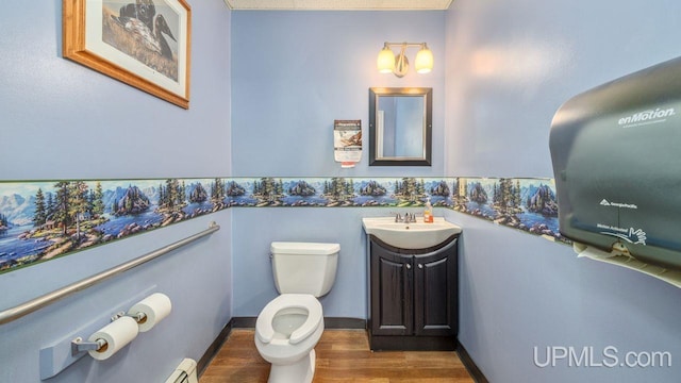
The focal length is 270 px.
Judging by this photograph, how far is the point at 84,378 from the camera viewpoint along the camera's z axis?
889 millimetres

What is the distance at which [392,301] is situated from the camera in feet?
5.98

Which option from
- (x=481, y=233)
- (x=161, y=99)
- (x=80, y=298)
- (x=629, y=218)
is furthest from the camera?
(x=481, y=233)

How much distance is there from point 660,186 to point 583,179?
14 centimetres

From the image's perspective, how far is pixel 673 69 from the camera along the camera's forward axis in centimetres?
44

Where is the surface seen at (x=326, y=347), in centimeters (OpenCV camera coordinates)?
(-10, 110, 190)

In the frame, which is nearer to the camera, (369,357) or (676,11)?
(676,11)

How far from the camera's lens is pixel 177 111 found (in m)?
1.38

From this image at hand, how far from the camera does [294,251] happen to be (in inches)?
73.2

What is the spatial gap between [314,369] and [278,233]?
95 cm

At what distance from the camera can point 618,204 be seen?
519 millimetres

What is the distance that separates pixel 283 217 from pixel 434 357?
1439mm

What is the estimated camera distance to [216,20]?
1.84m

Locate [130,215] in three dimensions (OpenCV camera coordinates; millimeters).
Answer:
(-847, 96, 1085)

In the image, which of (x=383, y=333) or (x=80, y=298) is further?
(x=383, y=333)

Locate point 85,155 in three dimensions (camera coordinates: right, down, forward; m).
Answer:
(-0.85, -0.12, 0.90)

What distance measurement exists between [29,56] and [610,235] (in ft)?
4.81

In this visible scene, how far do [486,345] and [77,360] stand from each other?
177cm

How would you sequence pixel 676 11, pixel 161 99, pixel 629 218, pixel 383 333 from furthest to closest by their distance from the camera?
pixel 383 333, pixel 161 99, pixel 676 11, pixel 629 218

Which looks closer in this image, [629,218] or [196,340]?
[629,218]

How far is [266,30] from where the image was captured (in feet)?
6.80

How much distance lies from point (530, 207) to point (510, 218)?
16 cm

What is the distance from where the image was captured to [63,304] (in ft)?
2.64
